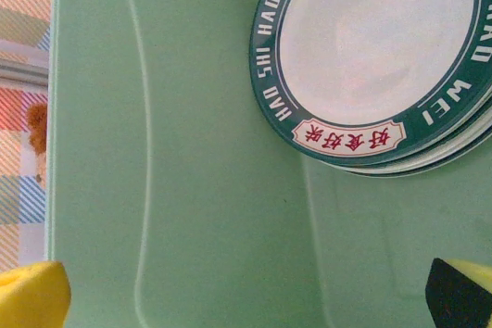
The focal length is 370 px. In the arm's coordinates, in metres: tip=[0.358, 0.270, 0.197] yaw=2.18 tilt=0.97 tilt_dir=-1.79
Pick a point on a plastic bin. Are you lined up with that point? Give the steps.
Plastic bin: at (210, 245)
Spot straight below the gripper: (460, 239)
Error right in the picture ≈ -0.116 m
Error up in the picture ≈ -0.002 m
Picture right, in the arm's axes = (cos(yaw), sin(yaw)) = (cos(2.18), sin(2.18)) = (-0.572, 0.820)
Picture up, in the arm's axes = (-sin(yaw), cos(yaw)) = (-0.820, -0.572)
Move = error right × picture right + error up × picture up = -0.116 × (-0.572, 0.820) + (-0.002) × (-0.820, -0.572) = (0.068, -0.094) m
Target = tip + move = (0.358, 0.270) + (0.068, -0.094) = (0.426, 0.176) m
Length of the move = √(0.068² + (-0.094)²) = 0.116 m
Lined up (within 0.02 m)? 0.116 ≥ 0.02, so no
